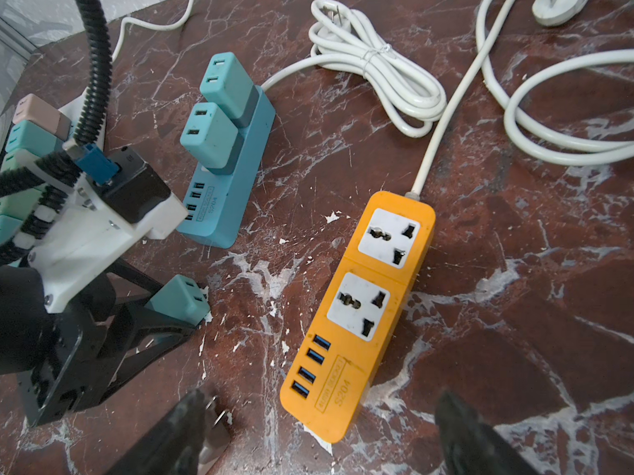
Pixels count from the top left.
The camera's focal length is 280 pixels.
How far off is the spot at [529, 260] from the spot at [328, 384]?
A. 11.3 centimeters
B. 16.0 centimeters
B
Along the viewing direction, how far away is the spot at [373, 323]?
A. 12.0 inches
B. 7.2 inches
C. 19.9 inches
B
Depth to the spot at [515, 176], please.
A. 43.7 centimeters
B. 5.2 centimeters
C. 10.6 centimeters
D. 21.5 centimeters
D
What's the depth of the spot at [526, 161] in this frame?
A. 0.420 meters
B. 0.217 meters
B
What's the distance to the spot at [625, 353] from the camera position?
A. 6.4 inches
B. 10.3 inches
A
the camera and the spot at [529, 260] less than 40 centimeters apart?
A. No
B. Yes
B
